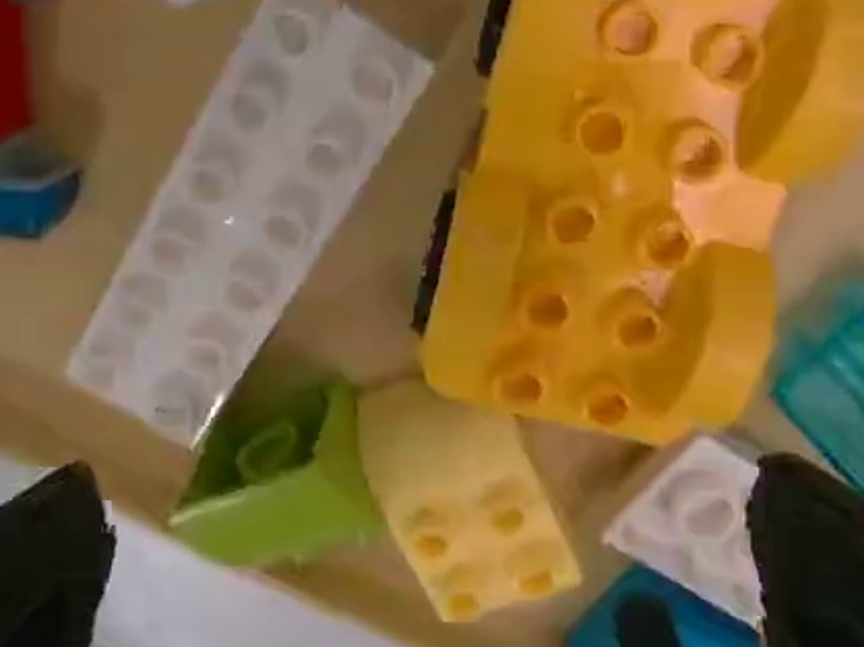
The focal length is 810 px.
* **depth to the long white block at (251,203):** 6 inches
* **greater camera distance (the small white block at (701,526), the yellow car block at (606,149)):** the small white block
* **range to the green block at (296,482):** 6 inches
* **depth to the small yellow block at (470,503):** 6 inches
